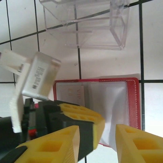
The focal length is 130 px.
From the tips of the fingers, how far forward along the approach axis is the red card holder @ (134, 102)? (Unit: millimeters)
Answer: 80 mm.
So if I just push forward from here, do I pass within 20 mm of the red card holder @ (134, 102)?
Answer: No.
